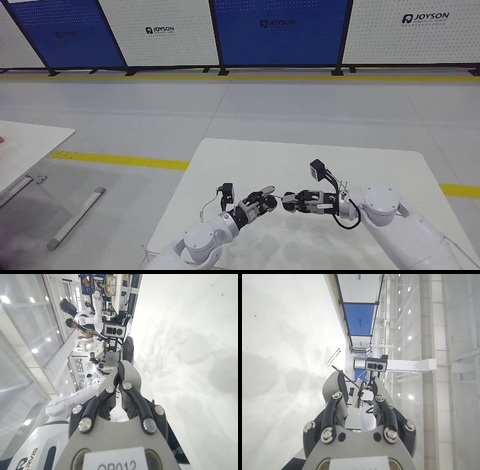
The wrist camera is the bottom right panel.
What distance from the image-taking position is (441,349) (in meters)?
3.187

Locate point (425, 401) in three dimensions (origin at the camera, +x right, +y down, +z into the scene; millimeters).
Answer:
(2703, 1015, 3472)

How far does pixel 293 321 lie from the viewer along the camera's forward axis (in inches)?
7.28

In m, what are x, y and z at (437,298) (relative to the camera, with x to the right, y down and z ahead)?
(2.970, -3.065, 3.092)

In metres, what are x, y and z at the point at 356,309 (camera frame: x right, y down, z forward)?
(-0.097, -1.813, 2.209)

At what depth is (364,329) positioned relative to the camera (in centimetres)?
279.6

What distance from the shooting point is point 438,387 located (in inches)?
117.40

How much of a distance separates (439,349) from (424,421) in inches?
115.43

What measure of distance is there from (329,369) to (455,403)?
4.136 m

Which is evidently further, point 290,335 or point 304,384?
point 304,384

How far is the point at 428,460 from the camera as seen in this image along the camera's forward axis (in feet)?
9.558

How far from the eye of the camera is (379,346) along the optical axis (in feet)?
16.794

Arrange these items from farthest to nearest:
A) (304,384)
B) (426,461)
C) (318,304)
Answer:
(426,461) > (318,304) > (304,384)

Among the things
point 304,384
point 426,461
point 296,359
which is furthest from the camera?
point 426,461

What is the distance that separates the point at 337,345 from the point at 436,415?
12.810 ft

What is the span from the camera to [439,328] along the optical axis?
3154 mm

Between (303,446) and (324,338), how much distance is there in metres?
0.373

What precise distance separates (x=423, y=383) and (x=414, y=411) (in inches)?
52.60

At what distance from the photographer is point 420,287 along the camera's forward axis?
3825mm

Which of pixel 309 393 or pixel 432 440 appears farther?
pixel 432 440

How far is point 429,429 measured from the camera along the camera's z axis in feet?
10.651

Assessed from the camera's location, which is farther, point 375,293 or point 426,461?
point 426,461

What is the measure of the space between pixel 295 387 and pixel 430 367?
4.293m
